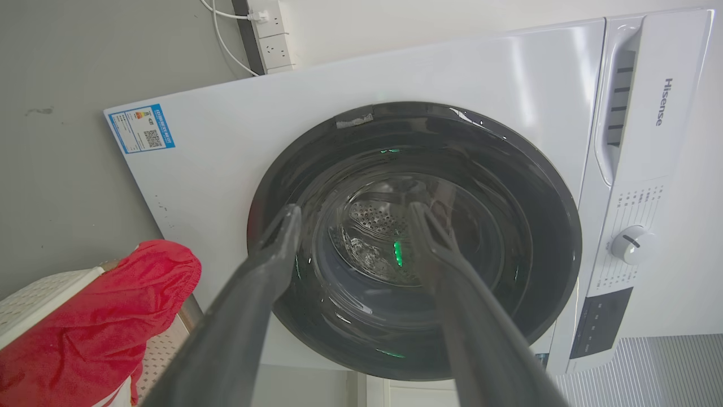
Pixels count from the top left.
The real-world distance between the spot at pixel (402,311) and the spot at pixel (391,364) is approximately 99 millimeters.
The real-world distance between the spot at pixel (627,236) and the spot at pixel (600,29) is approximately 295 millimeters.
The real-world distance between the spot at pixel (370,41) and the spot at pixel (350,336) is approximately 851 millimeters.
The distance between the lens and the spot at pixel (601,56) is 306 millimeters.
